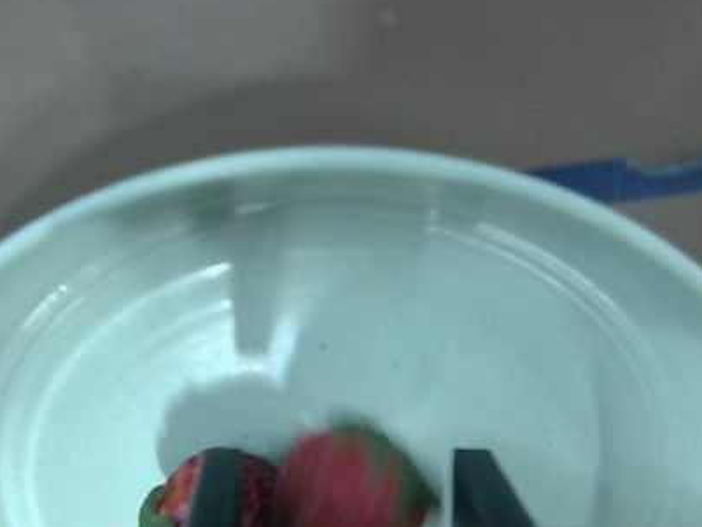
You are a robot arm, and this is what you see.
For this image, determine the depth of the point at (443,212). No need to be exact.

~0.14m.

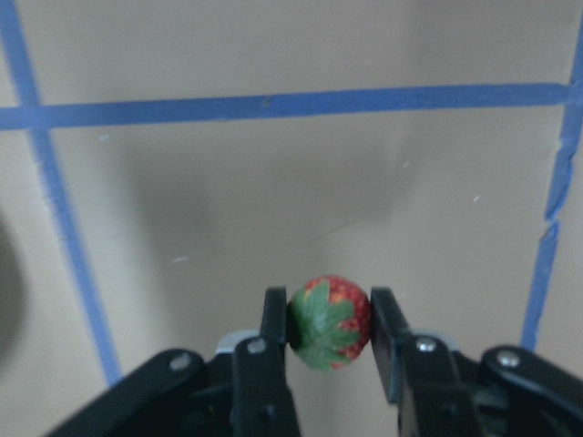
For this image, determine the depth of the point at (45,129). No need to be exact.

~0.18m.

